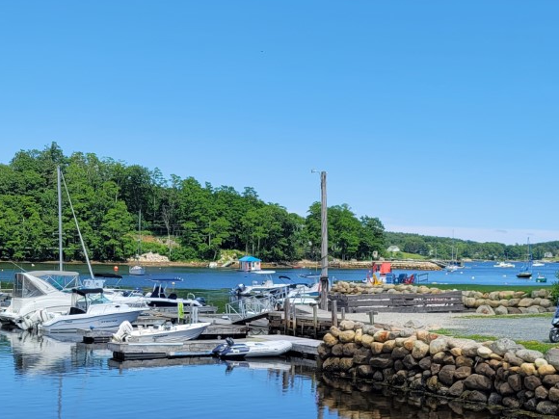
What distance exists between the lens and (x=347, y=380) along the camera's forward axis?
3410cm

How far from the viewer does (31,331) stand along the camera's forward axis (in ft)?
163

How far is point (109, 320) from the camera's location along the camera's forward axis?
47989mm

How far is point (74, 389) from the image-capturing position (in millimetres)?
30464

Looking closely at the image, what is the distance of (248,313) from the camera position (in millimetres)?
51681

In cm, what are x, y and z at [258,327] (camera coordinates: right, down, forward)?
(-113, 643, 4816)

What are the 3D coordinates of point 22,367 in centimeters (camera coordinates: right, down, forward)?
(-1046, 644, 3591)

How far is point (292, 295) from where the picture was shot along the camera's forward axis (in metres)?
59.0

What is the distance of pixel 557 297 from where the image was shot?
4928 cm

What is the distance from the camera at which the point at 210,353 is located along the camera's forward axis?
40841 mm

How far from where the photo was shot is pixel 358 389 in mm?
32218

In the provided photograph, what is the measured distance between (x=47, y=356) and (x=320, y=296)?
16046mm

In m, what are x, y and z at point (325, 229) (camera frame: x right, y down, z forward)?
(2.43, 1.18, 48.70)

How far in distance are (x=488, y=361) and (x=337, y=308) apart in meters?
15.8
